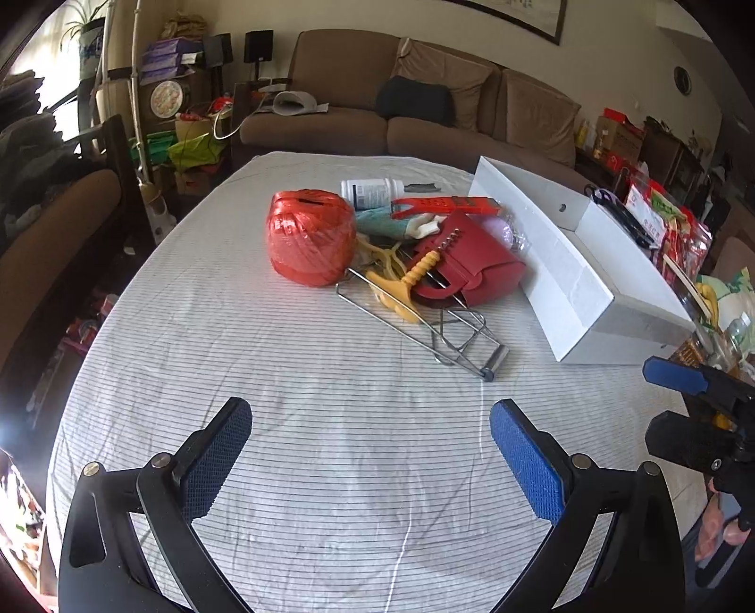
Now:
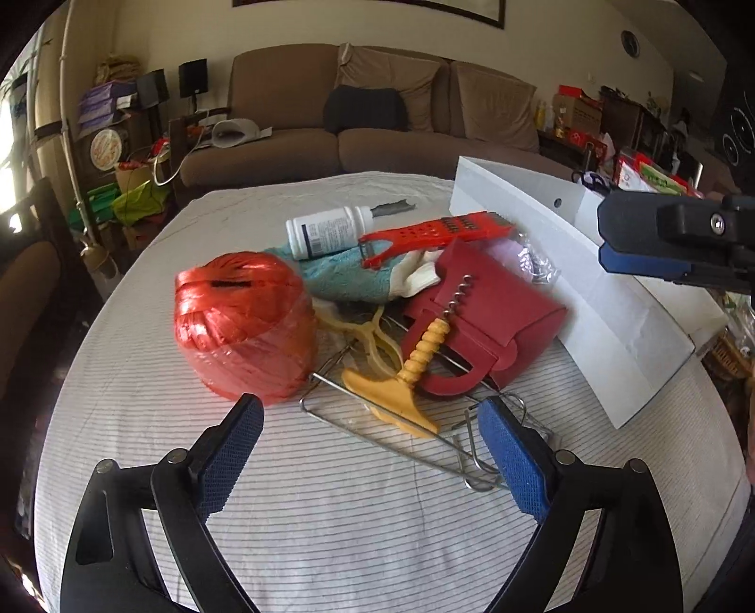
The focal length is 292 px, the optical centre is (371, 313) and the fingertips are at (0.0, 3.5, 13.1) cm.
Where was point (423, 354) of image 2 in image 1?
[419, 269]
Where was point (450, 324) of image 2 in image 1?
[440, 256]
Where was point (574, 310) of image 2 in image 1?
[536, 271]
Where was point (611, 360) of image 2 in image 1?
[556, 306]
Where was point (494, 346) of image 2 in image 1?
[467, 274]
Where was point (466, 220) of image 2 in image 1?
[469, 200]
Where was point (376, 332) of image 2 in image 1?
[392, 256]
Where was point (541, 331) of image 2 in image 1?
[504, 275]
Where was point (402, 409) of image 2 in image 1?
[400, 298]
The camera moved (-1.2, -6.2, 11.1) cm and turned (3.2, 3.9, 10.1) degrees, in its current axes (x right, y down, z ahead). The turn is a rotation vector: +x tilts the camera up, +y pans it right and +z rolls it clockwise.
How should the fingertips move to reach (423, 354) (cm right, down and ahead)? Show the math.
Same point in image 1: (419, 269)
Lens distortion: small
With the camera's turn undone = (419, 269) rotated by (-3.2, -3.9, -10.1) degrees = (392, 280)
Disparity in y = 280 - 354 = -74 px
Pixels from centre = 280 - 313 = -33 px
Depth = (focal length × move down - pixels from centre × move ahead) / disparity = (292 × (-6.2) - (-33) × 11.1) / (-74) = (-1810.4 - (-366.3)) / (-74) = -1444.1 / (-74) = 19.5 cm
Right of the camera = (x - centre x) × depth / focal length = (423 - 371) × 19.5 / 292 = 3.5 cm
Down from the camera = (y - centre y) × depth / focal length = (354 - 313) × 19.5 / 292 = 2.7 cm
Offset = (right, down, depth) - fingertips = (3.5, 2.7, 19.5) - (0.0, 3.5, 13.1) = (3.5, -0.8, 6.4) cm
Would the fingertips close on that exact spot? no
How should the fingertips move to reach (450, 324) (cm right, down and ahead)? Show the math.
Same point in image 1: (440, 256)
Lens distortion: too large to triangulate
Depth by eye ≈ 19.9 cm
Right of the camera = (x - centre x) × depth / focal length = (450 - 371) × 19.9 / 292 = 5.4 cm
Down from the camera = (y - centre y) × depth / focal length = (324 - 313) × 19.9 / 292 = 0.7 cm
Offset = (right, down, depth) - fingertips = (5.4, 0.7, 19.9) - (0.0, 3.5, 13.1) = (5.4, -2.8, 6.8) cm
Would the fingertips close on that exact spot? no
